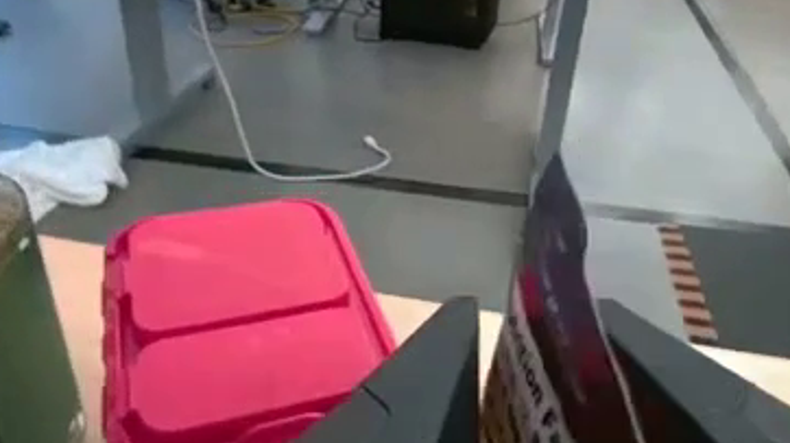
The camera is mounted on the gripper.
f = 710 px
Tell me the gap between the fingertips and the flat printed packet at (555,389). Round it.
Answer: 2 centimeters.
